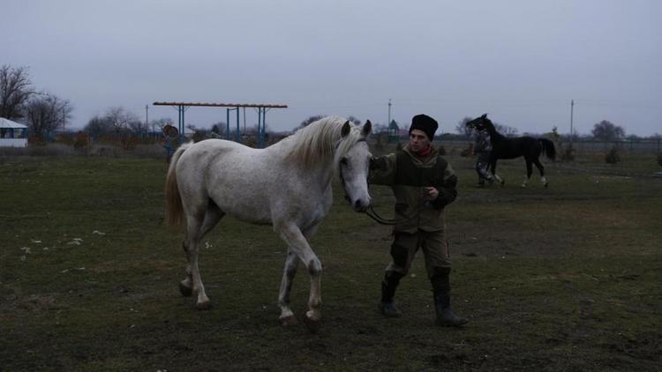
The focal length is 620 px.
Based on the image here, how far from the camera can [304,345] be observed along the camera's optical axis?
4.75 meters

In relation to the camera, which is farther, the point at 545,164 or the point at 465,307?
the point at 545,164

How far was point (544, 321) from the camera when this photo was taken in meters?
5.45

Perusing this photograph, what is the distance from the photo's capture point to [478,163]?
18750 millimetres

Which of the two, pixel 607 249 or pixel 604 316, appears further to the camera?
pixel 607 249

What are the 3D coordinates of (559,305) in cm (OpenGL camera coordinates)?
(220, -115, -602)

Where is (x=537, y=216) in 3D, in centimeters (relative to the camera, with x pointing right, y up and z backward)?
(424, -63, -1286)

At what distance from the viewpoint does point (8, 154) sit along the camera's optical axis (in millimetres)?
29906

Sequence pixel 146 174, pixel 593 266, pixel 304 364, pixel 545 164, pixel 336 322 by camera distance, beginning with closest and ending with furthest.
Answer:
pixel 304 364
pixel 336 322
pixel 593 266
pixel 146 174
pixel 545 164

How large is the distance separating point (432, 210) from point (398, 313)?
101cm

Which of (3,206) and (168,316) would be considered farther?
(3,206)

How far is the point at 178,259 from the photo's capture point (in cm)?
817

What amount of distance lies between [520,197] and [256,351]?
13.1 m

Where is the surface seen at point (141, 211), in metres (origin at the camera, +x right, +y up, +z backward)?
(-3.91, -0.52, -12.91)

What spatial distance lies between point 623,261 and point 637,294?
1.97 meters

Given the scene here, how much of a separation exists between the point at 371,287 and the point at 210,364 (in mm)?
2758

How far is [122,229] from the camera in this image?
10.6 m

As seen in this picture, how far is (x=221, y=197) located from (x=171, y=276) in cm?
190

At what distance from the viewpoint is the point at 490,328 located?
5.25 m

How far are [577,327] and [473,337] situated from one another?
0.99 meters

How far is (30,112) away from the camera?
68188mm

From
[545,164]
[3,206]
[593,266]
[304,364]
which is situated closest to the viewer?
[304,364]

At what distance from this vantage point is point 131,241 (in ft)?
31.2
